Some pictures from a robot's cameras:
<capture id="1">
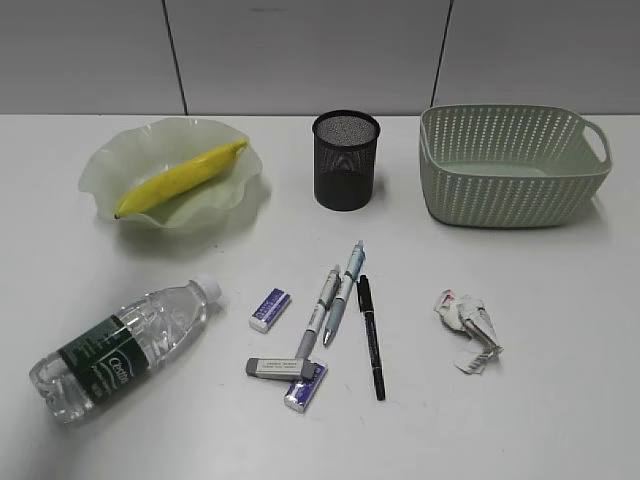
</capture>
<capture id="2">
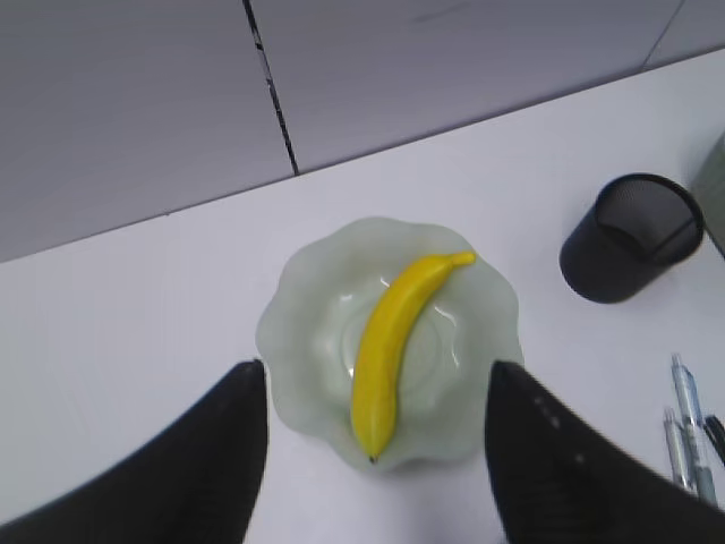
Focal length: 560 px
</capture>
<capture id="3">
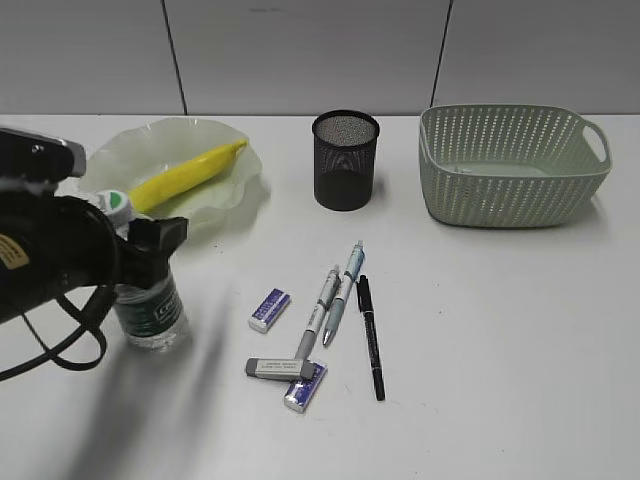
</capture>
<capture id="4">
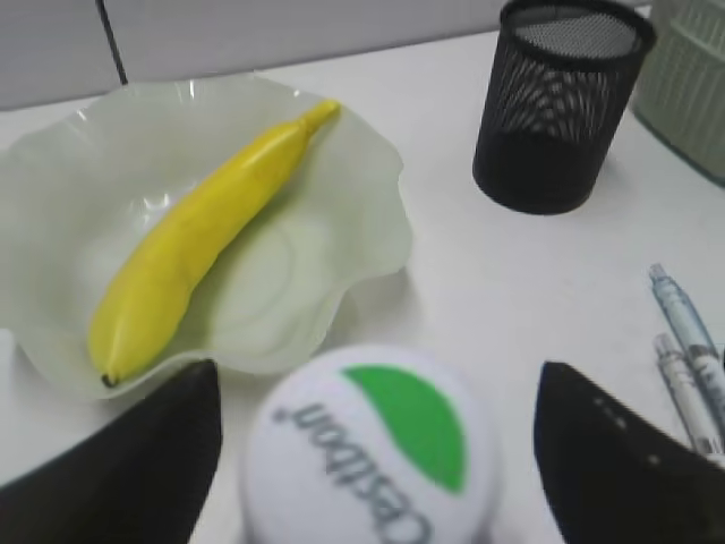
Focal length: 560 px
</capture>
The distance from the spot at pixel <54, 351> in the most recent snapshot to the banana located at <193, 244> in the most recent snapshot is 75 mm.
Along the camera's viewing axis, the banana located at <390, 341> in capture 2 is 467 mm out.
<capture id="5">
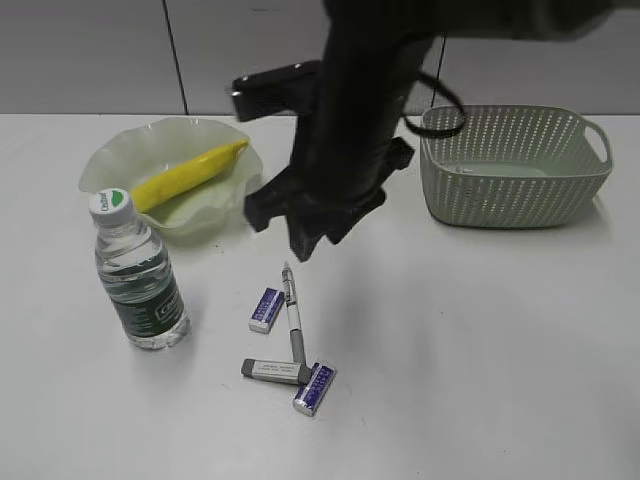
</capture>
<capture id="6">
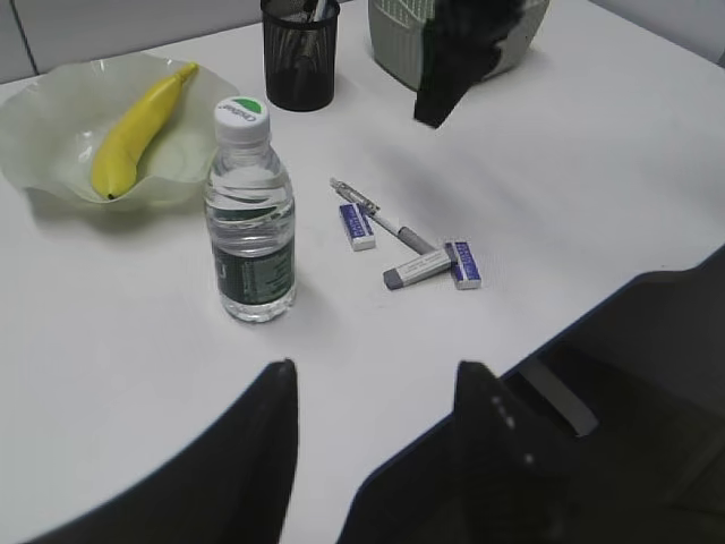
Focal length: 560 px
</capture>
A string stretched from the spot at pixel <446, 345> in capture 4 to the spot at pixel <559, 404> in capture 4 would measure 169 mm.
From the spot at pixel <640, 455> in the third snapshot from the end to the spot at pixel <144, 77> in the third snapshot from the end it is 439 mm.
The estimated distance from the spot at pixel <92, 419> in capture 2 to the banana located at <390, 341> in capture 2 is 272 mm.
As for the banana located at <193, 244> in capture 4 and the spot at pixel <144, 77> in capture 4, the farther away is the spot at pixel <144, 77> in capture 4.
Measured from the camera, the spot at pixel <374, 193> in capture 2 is 569 mm away.
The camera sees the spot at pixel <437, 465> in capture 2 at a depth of 470 mm.
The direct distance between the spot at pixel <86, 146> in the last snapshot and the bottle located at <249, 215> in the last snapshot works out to 284 mm.
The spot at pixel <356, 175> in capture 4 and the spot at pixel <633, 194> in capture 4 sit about 179 mm from each other.
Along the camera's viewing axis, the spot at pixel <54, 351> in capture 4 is 218 mm out.
